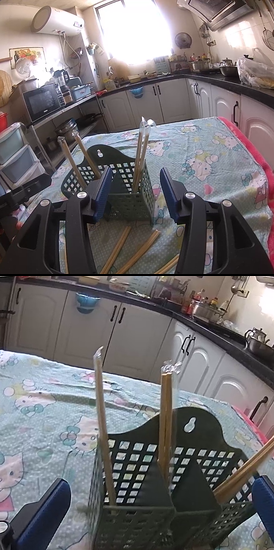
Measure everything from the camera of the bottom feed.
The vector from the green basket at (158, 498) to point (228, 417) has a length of 50.5 centimeters.
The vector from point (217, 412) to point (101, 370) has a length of 52.3 centimeters.
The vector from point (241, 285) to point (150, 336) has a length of 102.5 centimeters.
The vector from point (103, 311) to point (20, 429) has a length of 141.6 centimeters.
